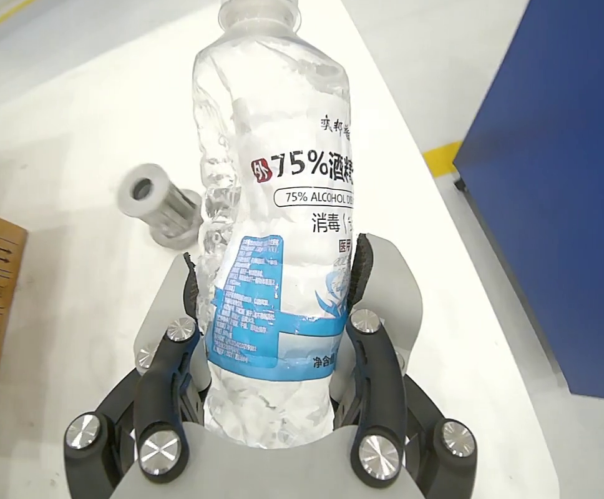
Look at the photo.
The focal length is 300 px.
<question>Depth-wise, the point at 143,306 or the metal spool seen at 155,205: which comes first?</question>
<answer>The metal spool seen at 155,205.</answer>
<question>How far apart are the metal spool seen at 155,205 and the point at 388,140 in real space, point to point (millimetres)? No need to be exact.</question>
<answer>204 mm.</answer>
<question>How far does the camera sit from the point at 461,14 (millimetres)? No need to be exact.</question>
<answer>1120 mm.</answer>
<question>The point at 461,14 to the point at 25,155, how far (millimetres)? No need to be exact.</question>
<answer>1456 mm.</answer>
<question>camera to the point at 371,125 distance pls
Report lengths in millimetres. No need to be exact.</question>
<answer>280 mm.</answer>
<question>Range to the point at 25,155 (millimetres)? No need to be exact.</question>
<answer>355 mm.</answer>
